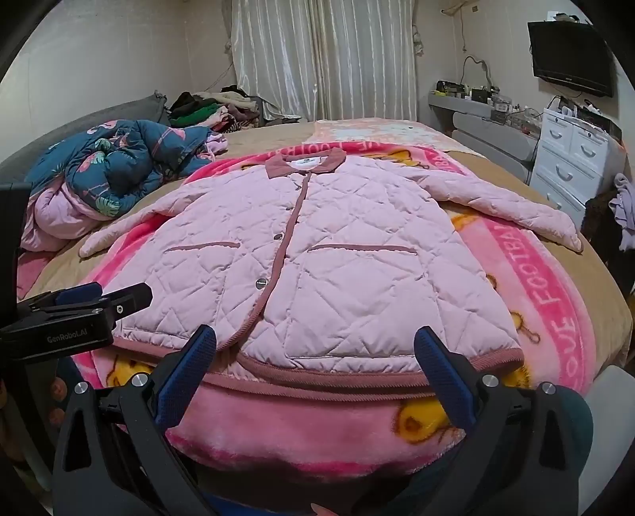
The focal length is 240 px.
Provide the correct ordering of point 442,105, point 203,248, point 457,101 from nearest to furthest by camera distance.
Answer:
point 203,248
point 457,101
point 442,105

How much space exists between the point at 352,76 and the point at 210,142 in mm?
2101

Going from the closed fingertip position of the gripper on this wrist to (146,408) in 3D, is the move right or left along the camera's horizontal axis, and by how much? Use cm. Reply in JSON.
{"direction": "left", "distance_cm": 5.4}

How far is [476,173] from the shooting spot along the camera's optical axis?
0.601 m

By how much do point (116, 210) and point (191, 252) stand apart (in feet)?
2.189

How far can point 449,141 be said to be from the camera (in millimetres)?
970

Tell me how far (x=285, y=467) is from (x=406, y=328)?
0.585 ft

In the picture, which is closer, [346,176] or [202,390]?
[202,390]

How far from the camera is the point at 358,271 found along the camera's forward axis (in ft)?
0.886

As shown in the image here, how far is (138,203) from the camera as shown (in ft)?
2.496

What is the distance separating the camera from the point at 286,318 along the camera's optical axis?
23.1 centimetres

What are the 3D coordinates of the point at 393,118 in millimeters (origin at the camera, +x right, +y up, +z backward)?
(942, 1716, -2465)

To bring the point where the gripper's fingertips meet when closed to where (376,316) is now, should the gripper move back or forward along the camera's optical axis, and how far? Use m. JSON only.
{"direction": "forward", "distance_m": 0.086}

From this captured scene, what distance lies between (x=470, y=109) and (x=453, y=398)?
2.464 metres

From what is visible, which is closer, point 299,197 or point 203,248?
point 203,248

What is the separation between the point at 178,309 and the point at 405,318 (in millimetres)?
247

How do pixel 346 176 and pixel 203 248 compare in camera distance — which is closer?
pixel 203 248

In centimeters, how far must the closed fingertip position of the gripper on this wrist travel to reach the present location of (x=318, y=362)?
8.5

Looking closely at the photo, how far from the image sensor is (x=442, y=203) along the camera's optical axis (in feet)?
1.451

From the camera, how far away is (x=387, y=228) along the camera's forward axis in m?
0.352

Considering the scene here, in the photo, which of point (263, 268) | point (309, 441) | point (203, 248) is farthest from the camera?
point (203, 248)

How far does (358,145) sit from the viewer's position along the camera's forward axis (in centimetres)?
75.8

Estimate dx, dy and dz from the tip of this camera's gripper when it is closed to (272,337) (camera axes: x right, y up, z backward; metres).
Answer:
(-0.041, -0.035, -0.088)

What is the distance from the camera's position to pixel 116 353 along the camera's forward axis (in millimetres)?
238

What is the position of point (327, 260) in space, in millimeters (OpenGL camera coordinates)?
(14, 0, -295)

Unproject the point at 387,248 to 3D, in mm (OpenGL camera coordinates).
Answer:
(94, 16, -308)

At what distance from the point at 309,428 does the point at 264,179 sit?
0.560 m
